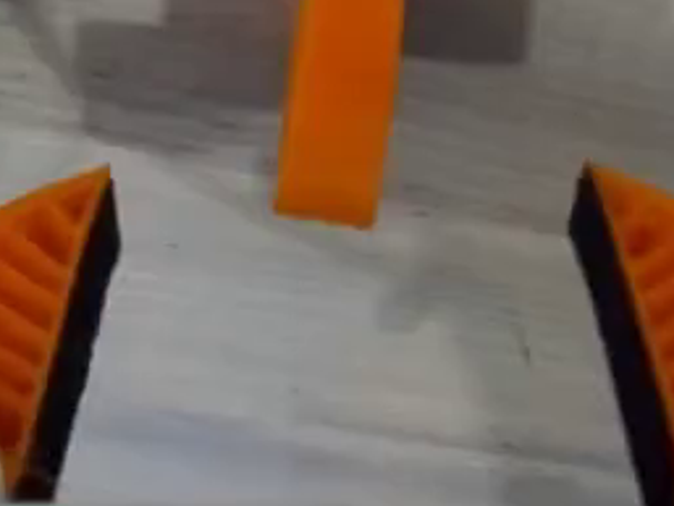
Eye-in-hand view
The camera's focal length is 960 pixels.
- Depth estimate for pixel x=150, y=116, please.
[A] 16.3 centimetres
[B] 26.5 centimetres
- B
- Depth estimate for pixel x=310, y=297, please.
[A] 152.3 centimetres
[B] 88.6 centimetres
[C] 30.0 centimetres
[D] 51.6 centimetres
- C
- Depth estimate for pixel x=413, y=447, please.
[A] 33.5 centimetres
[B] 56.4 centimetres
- A
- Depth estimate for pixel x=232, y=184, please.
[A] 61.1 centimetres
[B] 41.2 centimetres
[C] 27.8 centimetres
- C
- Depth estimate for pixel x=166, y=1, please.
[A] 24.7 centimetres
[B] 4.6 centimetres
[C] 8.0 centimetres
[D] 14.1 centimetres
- A
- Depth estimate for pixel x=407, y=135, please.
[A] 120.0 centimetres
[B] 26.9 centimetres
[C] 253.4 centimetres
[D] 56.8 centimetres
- B
